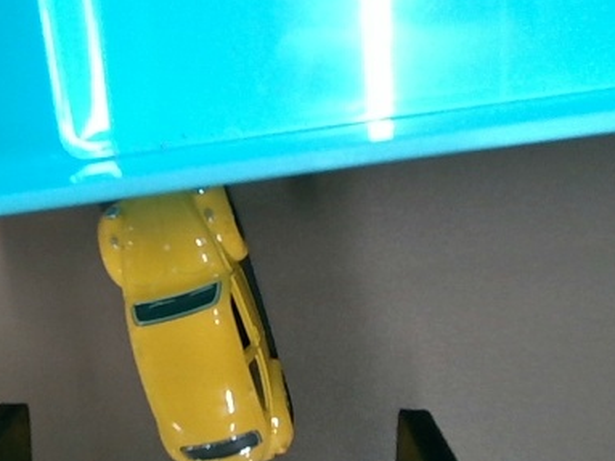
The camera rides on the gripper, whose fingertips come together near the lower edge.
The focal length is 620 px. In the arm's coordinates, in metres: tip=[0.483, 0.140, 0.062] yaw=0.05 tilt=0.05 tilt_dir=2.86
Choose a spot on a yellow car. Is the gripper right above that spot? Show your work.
Yellow car: pixel (175, 254)
Spot straight below the gripper: (228, 389)
Gap right in the image ≈ -0.017 m
Gap up in the image ≈ 0.044 m
Image right, in the arm's axes = (cos(yaw), sin(yaw)) = (cos(0.05), sin(0.05)) = (0.999, 0.050)
Image up, in the arm's axes = (-sin(yaw), cos(yaw)) = (-0.050, 0.999)
Move = gap right × image right + gap up × image up = -0.017 × (0.999, 0.050) + 0.044 × (-0.050, 0.999) = (-0.019, 0.043) m
Target = tip + move = (0.483, 0.140) + (-0.019, 0.043) = (0.464, 0.183) m
Length of the move = √((-0.019)² + 0.043²) = 0.047 m
Lined up (within 0.02 m)? 0.047 ≥ 0.02, so no
